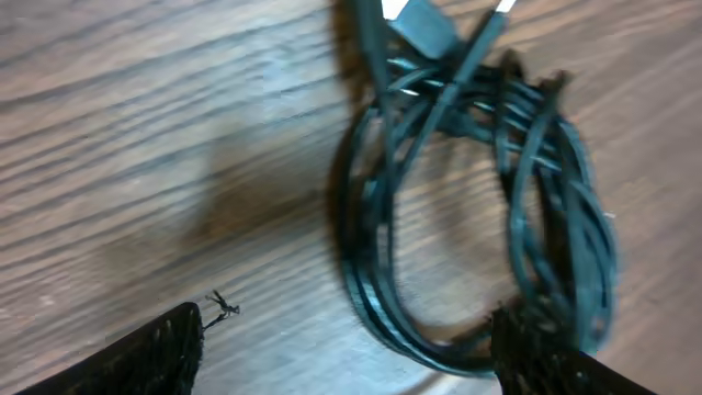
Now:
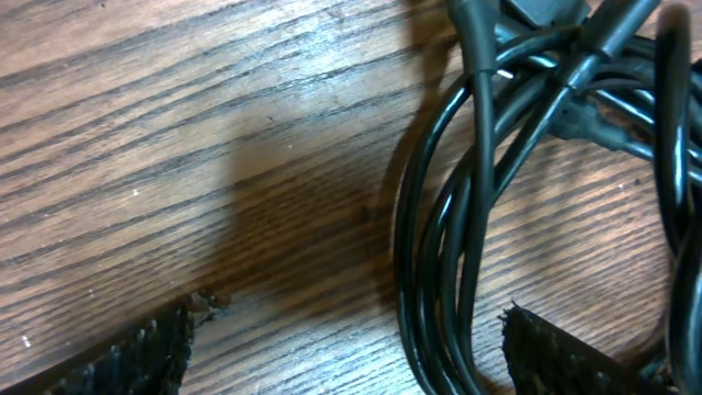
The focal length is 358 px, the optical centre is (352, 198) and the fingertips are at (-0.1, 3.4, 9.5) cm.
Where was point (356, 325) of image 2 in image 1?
[310, 280]
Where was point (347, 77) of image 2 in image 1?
[298, 93]
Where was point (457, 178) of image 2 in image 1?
[376, 169]
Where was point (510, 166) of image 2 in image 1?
[408, 162]
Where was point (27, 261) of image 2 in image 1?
[50, 236]
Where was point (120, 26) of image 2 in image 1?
[126, 57]
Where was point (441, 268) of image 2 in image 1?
[369, 236]
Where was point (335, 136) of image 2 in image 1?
[289, 137]
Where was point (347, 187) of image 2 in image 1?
[299, 174]
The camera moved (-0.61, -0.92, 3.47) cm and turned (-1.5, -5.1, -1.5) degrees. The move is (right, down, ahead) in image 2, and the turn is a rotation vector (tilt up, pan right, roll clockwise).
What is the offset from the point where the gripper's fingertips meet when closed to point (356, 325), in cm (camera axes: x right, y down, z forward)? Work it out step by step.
Same point in image 1: (310, 280)
Lens distortion: small
Without the rotation = (310, 280) rotated by (1.5, 5.1, 1.5) degrees = (340, 269)
Disparity in y = 269 - 325 = -56 px
Pixels from centre = 269 - 198 = 71 px
Depth = (focal length * move down - pixels from centre * move ahead) / disparity = (358 * (-0.92) - 71 * 3.47) / (-56) = (-329.36 - 246.37) / (-56) = -575.73 / (-56) = 10.3 cm
Right of the camera = (x - centre x) * depth / focal length = (356 - 352) * 10.3 / 358 = 0.1 cm
Down from the camera = (y - centre y) * depth / focal length = (325 - 198) * 10.3 / 358 = 3.7 cm
From the fingertips = (right, down, depth) - fingertips = (0.1, 3.7, 10.3) - (-0.1, 3.4, 9.5) = (0.2, 0.3, 0.8) cm
Between the fingers? maybe
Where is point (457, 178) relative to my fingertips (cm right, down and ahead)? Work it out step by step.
Same point in image 1: (376, 169)
Lens distortion: small
Without the rotation = (376, 169) rotated by (1.5, 5.1, 1.5) degrees = (409, 160)
Disparity in x = 409 - 457 = -48 px
Pixels from centre = 409 - 352 = 57 px
Depth = (focal length * move right - pixels from centre * move ahead) / disparity = (358 * (-0.61) - 57 * 3.47) / (-48) = (-218.38 - 197.79) / (-48) = -416.17 / (-48) = 8.7 cm
Right of the camera = (x - centre x) * depth / focal length = (457 - 352) * 8.7 / 358 = 2.6 cm
Down from the camera = (y - centre y) * depth / focal length = (178 - 198) * 8.7 / 358 = -0.5 cm
From the fingertips = (right, down, depth) - fingertips = (2.6, -0.5, 8.7) - (-0.1, 3.4, 9.5) = (2.7, -3.9, -0.8) cm
Between the fingers? no
